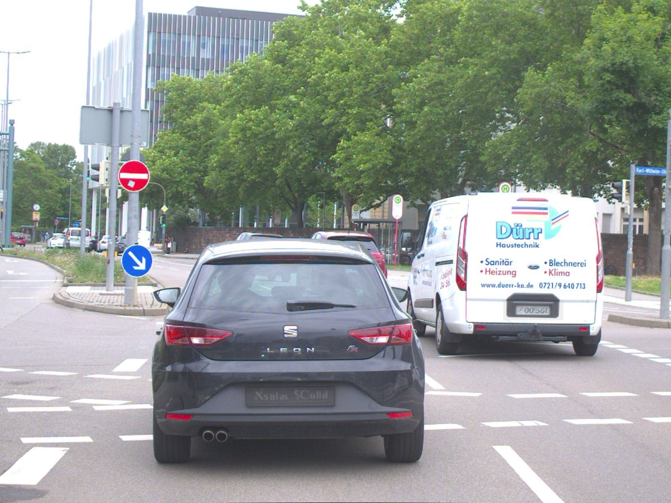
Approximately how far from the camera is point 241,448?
811 centimetres

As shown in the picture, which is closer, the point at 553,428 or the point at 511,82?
the point at 553,428

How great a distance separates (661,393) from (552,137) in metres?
59.4

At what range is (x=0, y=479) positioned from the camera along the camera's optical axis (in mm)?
9018

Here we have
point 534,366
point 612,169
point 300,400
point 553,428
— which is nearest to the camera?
point 300,400

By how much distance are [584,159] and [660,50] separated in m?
20.5

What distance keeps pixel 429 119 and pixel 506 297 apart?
2345 inches

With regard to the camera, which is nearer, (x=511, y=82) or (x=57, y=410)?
(x=57, y=410)

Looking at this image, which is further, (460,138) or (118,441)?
(460,138)

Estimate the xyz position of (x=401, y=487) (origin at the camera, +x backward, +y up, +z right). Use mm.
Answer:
(-8824, -1437, 405)

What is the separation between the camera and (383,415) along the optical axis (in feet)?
27.1

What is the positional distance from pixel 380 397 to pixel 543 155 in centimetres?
6371

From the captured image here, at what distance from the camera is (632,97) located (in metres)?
49.1

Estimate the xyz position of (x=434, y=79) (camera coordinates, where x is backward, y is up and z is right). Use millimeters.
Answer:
(-76358, 9071, 5275)

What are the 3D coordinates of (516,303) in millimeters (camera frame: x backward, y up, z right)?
(-16352, -583, 2060)

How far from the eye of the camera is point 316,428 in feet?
26.8

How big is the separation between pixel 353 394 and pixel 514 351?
333 inches

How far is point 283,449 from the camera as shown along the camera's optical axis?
26.5 feet

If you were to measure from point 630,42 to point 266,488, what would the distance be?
141 feet

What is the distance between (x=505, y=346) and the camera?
55.4ft

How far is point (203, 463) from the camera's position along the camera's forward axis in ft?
28.4

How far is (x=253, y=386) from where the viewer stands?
8.17m

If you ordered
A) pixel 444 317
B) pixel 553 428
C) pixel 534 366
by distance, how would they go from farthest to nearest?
pixel 444 317 → pixel 534 366 → pixel 553 428
